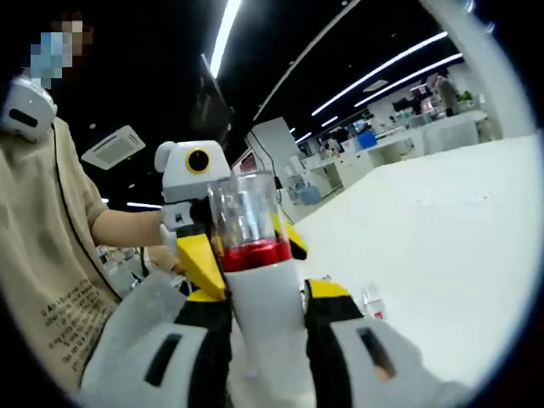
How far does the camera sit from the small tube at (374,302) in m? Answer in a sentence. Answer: The range from the camera to the small tube at (374,302) is 0.21 m.
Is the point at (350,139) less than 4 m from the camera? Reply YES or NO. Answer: YES
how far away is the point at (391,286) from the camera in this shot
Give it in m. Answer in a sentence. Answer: Along the camera's viewing axis, the point at (391,286) is 0.21 m out.
